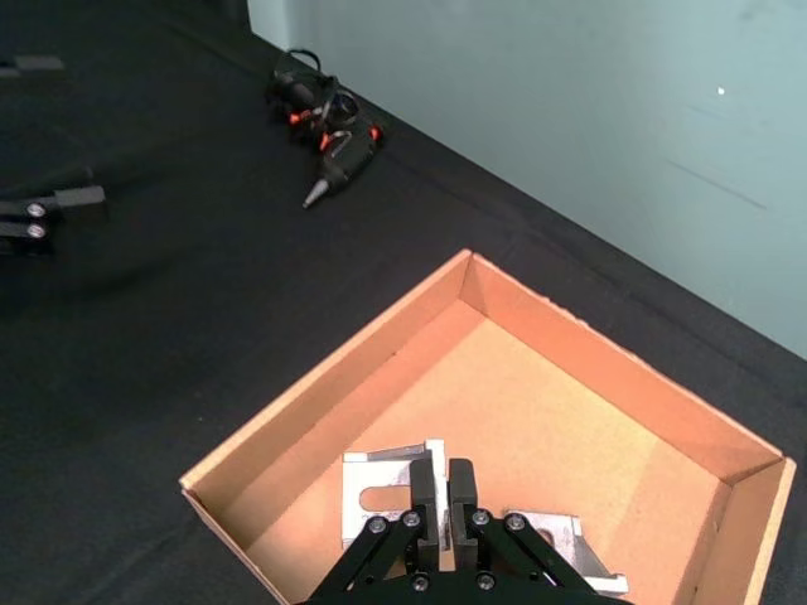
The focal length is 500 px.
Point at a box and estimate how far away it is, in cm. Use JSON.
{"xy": [570, 427], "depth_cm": 27.8}
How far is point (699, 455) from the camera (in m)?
0.271
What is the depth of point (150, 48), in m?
0.502
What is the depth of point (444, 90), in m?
0.760
